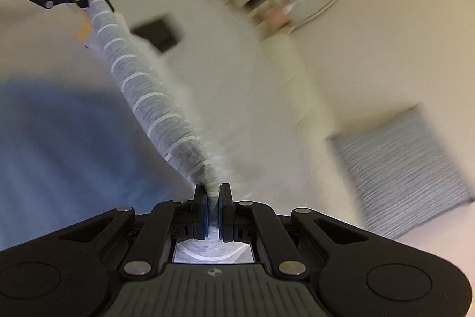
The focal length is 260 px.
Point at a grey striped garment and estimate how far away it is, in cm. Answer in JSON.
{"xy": [164, 123], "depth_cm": 13.6}
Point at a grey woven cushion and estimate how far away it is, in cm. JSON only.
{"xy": [406, 181], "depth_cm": 58.9}
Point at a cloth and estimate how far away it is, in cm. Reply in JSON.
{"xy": [57, 156], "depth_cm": 26.3}
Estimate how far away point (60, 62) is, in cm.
34.1
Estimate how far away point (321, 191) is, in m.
0.700
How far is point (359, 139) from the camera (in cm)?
75.6
